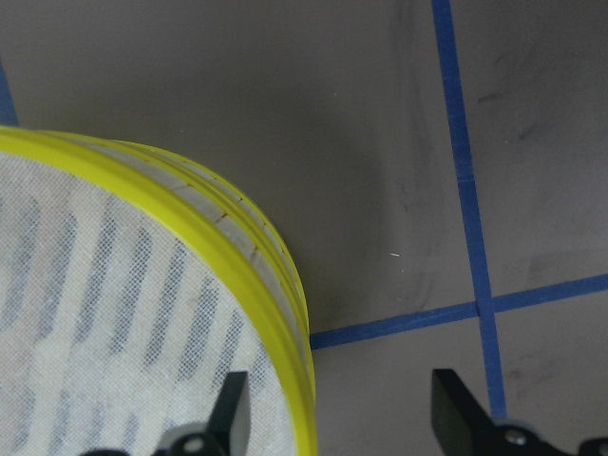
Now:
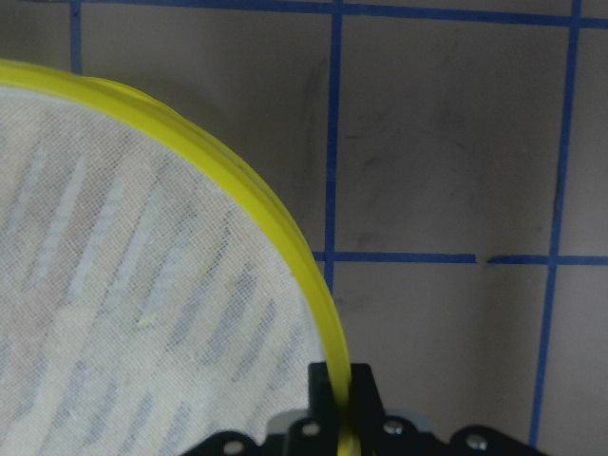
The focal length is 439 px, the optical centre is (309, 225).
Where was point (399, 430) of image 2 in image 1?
on the gripper
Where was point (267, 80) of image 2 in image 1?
[325, 32]
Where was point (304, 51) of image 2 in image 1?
out of view
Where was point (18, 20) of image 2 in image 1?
out of view
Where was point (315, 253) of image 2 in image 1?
[461, 306]
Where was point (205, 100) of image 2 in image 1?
[227, 91]
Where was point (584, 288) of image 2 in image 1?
out of view
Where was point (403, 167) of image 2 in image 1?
[585, 131]
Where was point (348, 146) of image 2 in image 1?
[485, 116]
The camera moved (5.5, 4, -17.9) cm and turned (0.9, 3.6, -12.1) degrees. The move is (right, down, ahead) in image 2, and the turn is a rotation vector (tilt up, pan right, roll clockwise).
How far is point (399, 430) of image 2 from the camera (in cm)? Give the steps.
In image 1: it moves with the camera, so can't triangulate
Estimated depth ≈ 11.0 cm
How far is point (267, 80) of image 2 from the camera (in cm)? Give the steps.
In image 1: (325, 32)
Lens distortion: small
Without the rotation = (325, 32) rotated by (-0.9, -3.6, 12.1) degrees = (337, 45)
Disparity in x = 337 − 267 = 70 px
Pixels from centre = 337 − 309 = 28 px
Depth = (focal length × move right − pixels from centre × move ahead) / disparity = (439 × 5.5 − 28 × (-17.9)) / 70 = (2414.5 − (-501.2)) / 70 = 2915.7 / 70 = 41.7 cm
